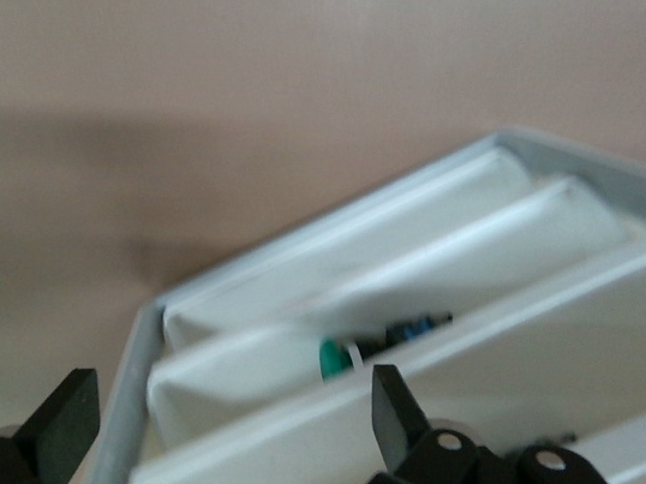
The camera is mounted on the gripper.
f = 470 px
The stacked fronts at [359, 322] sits 11.1 cm from the gripper's fingertips.
